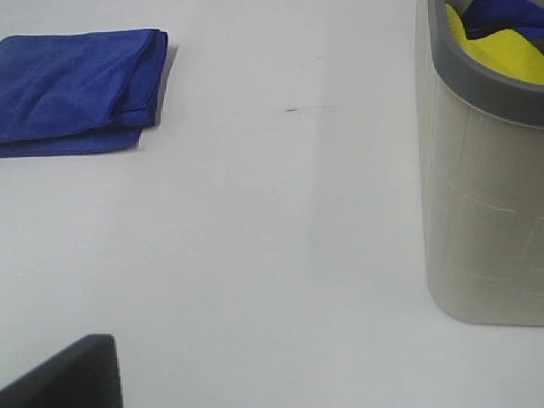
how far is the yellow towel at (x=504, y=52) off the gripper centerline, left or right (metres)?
right by 0.142 metres
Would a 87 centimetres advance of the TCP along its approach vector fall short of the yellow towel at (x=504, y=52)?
no
